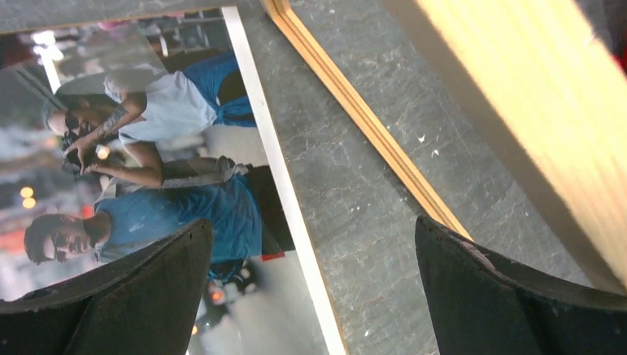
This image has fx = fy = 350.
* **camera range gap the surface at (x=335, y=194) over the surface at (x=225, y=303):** 5.1 cm.
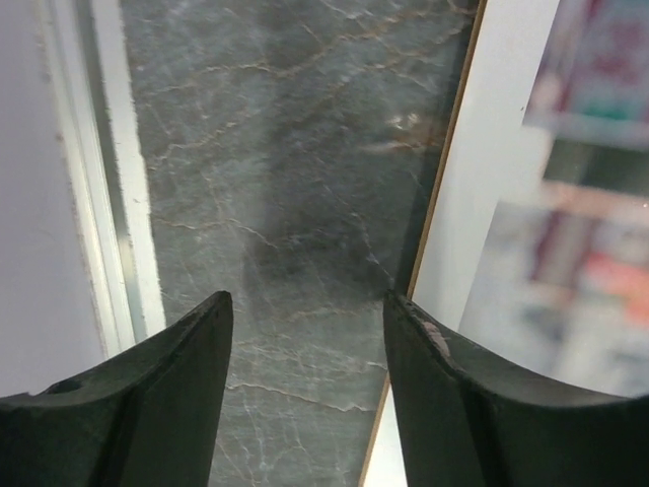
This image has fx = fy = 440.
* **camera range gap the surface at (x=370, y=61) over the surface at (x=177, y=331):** 2.5 cm.
